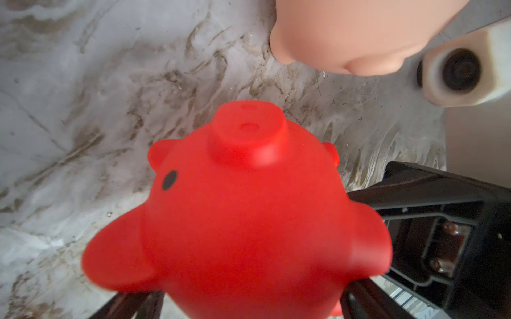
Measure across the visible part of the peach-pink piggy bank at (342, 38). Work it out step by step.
True size ≈ 9.3 cm
Endpoints: (270, 38), (431, 38)
Size in pixels = 431 - 270 = 161 px
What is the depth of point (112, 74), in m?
0.115
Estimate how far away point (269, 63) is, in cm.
14.5
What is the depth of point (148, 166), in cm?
13.2
